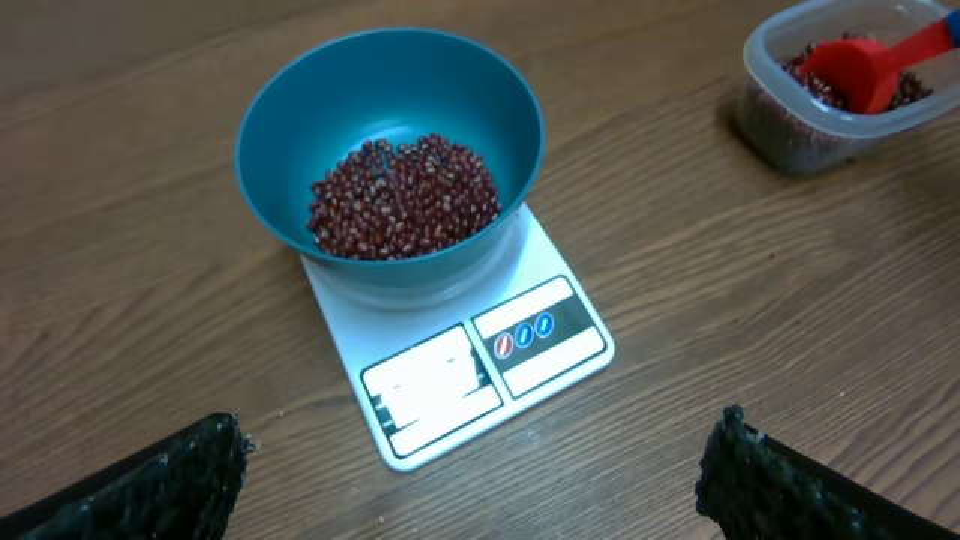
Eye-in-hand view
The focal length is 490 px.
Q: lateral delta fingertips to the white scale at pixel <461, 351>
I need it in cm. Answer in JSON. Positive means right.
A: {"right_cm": -1.2}
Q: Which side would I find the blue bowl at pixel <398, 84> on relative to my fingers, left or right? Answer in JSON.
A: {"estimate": "left"}
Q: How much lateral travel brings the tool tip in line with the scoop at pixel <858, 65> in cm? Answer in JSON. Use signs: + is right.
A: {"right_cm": 26.4}
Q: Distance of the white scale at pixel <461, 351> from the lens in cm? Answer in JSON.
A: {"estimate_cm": 29.3}
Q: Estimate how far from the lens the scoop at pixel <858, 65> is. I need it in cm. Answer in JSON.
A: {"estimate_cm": 33.8}
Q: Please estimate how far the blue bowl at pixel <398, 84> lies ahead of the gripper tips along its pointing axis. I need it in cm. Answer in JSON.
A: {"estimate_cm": 27.8}
